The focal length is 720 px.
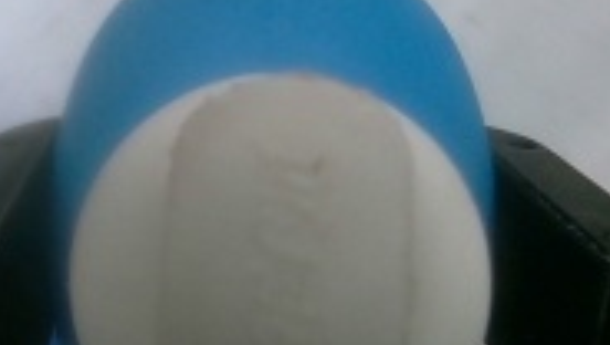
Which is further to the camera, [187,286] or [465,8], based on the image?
[465,8]

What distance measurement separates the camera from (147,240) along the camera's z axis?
0.071 m

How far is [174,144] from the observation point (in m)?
0.070

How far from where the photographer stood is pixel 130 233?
7.2 cm

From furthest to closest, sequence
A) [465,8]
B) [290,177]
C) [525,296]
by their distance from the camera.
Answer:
[465,8] > [525,296] > [290,177]

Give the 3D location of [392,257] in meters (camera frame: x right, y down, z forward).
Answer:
(0.008, 0.008, 0.074)

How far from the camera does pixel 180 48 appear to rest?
0.257 ft

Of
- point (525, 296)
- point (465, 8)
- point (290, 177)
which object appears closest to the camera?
point (290, 177)

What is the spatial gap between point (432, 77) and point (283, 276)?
0.030 m

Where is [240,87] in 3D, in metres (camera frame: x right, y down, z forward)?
(-0.007, -0.008, 0.072)

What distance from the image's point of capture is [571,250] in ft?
0.275

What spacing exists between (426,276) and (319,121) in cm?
1.9

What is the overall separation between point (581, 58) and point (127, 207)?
14.81 inches

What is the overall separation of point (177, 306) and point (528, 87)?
36.1 centimetres

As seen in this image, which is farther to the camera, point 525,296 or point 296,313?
point 525,296

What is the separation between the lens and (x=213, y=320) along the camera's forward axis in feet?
0.238

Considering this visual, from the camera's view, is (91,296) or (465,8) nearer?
(91,296)

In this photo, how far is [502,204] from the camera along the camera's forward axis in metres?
0.097

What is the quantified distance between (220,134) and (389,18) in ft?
0.092

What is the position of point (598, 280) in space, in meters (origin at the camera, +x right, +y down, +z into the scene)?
(0.029, 0.011, 0.080)

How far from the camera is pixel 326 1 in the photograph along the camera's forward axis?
8.4 cm

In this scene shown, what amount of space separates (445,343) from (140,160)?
0.036 meters

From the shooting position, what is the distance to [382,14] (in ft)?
0.283
